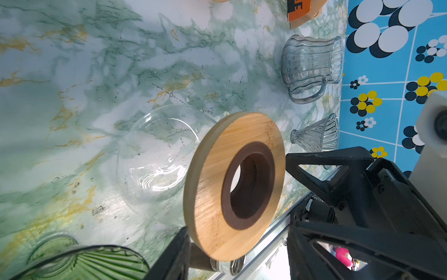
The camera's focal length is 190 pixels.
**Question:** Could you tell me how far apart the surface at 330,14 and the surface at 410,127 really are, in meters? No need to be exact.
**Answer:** Just about 0.44 m.

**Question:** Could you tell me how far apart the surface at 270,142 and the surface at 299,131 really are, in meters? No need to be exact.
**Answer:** Just about 0.30 m.

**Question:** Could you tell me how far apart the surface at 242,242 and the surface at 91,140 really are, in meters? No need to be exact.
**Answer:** Just about 0.15 m.

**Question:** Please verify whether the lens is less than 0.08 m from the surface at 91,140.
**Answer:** No

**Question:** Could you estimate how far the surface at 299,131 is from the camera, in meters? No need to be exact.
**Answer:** About 0.42 m from the camera.

